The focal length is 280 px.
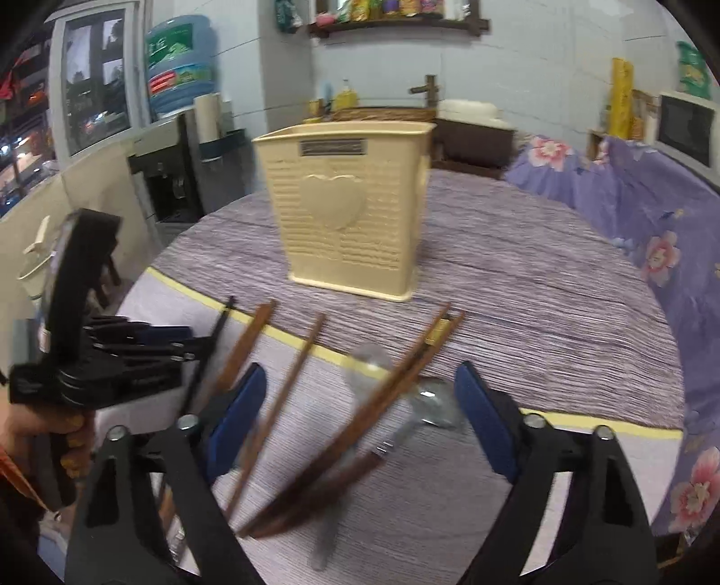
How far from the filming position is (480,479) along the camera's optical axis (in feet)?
0.423

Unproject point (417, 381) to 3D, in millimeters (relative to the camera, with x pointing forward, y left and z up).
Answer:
(181, -39, -62)

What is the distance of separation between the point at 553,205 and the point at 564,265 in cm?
21.5

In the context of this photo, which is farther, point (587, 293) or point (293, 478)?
point (587, 293)

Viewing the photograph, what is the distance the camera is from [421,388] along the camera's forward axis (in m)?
0.174

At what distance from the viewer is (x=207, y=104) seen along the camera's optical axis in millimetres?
612

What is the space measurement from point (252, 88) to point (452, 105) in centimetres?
69.0

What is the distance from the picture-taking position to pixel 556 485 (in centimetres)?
11.0

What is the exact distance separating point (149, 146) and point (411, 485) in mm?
1136

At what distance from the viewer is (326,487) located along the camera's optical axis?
0.127 metres

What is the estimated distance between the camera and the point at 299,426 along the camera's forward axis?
16.7 cm

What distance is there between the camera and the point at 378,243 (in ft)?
0.742

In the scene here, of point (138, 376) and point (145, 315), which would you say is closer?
point (138, 376)

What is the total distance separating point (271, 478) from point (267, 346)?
0.113 meters

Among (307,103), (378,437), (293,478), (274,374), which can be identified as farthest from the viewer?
(307,103)

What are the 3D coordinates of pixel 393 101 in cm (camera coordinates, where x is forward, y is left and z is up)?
(98.7, -14.0, 81.3)

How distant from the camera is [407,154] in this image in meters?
0.167

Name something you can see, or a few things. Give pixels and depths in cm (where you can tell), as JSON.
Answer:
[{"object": "floral purple cloth", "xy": [652, 216]}, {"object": "spoons", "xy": [432, 403], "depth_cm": 16.4}]
